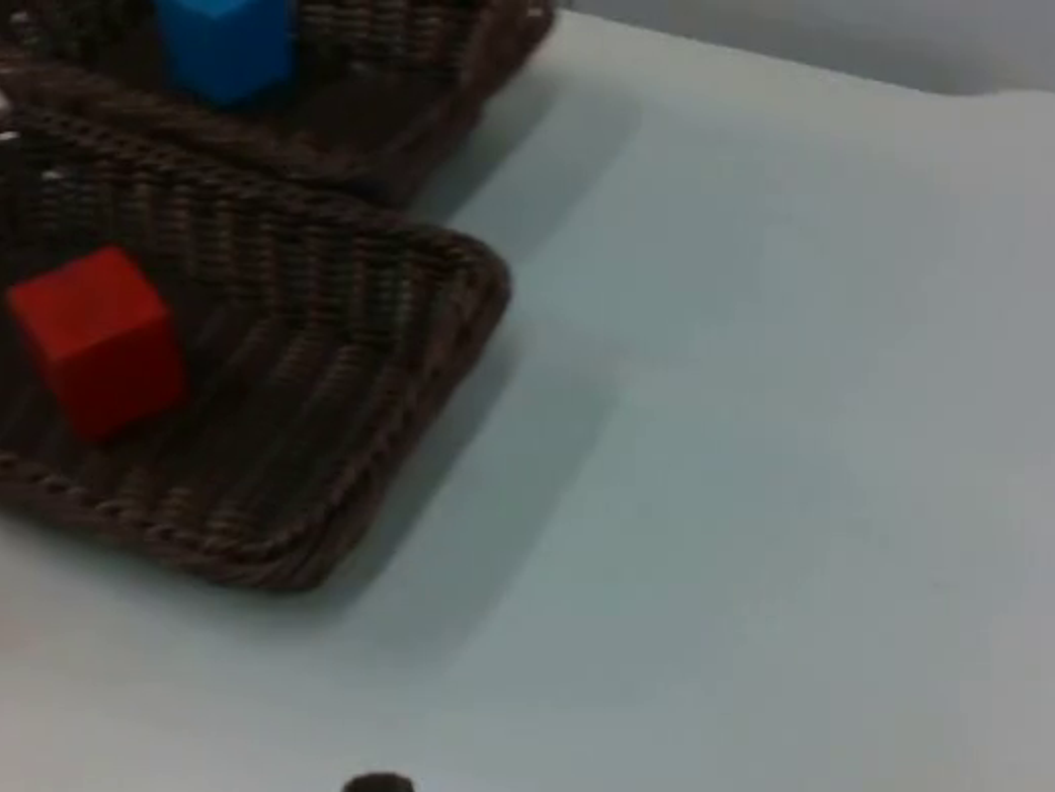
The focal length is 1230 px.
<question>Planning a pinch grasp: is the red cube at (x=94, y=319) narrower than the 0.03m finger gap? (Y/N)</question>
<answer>N</answer>
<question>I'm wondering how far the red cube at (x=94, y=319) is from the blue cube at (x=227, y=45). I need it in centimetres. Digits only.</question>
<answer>22</answer>
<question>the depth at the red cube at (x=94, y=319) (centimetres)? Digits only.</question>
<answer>49</answer>
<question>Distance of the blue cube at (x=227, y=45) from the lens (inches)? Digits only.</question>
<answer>25</answer>
